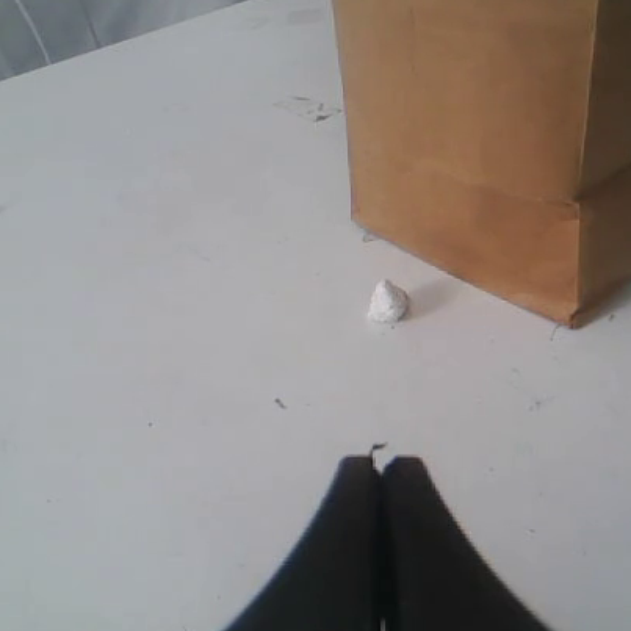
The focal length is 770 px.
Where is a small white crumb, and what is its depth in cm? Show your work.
Pixel: (389, 306)
Opposite edges: (383, 323), (395, 286)
Size in pixels = sqrt((395 - 383)**2 + (323 - 286)**2) = 39 px
True size ~ 1.8 cm
Depth = focal length * true size / size in pixels = 770 * 1.8 / 39 = 35.5 cm
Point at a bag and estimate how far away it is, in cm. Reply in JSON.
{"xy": [548, 115], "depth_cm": 27.9}
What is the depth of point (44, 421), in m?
0.342
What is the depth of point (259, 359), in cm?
35.1
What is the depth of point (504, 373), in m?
0.321
